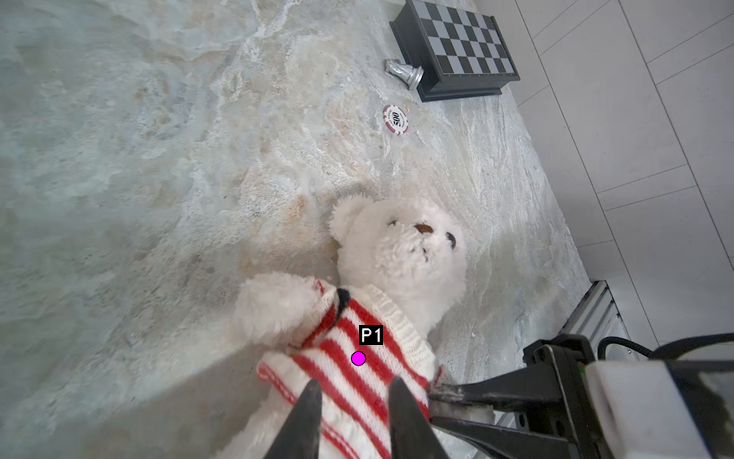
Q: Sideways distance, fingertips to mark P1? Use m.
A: Right by 0.004 m
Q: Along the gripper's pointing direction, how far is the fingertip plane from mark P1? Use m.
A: 0.049 m
